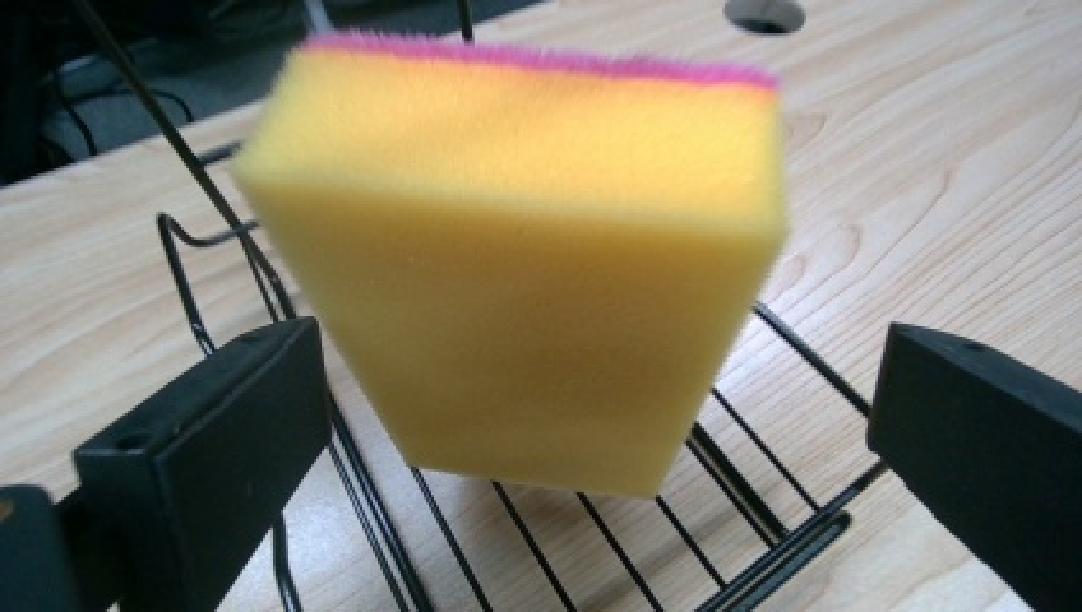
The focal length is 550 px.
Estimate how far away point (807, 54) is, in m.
0.32
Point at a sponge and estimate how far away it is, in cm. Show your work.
Location: (521, 266)
Edge pixels: (274, 243), (759, 291)
Span in pixels = √((759 − 274)² + (291 − 243)²) = 487 px
Physical span ≈ 6.6 cm
Distance from the camera = focal length × physical span ÷ span in pixels = 550 × 6.6 ÷ 487 = 7.5 cm
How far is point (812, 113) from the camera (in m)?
0.29
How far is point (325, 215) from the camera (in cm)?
7.0
